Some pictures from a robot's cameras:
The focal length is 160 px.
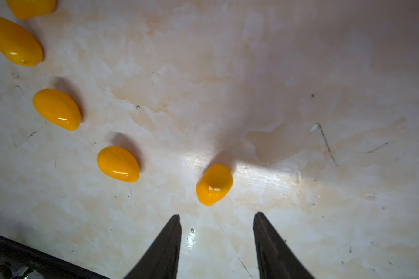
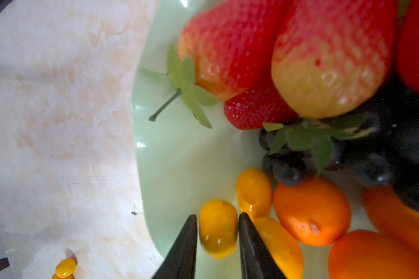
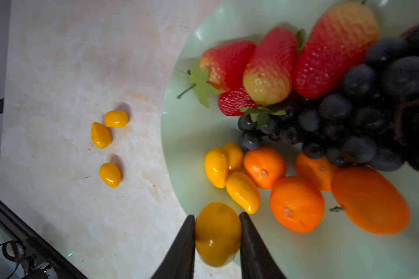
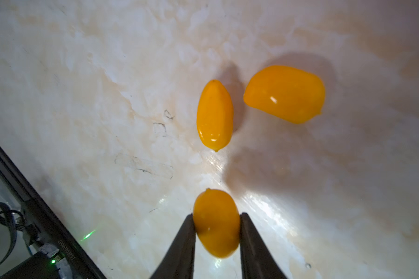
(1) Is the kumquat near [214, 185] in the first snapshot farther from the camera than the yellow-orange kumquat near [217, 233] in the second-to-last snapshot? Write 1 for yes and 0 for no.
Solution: 1
